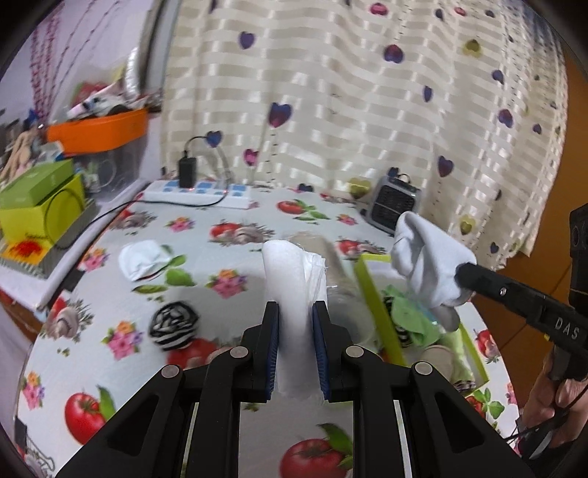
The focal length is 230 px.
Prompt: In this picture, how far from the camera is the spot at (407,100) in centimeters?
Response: Approximately 45.0 centimeters

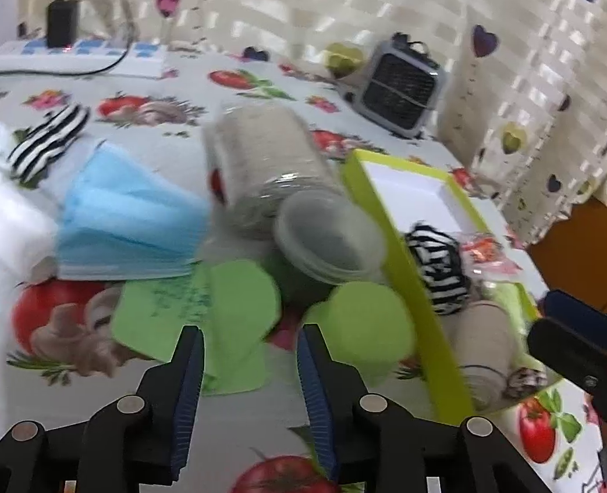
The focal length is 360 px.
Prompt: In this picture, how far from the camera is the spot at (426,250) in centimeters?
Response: Approximately 28.6 centimeters

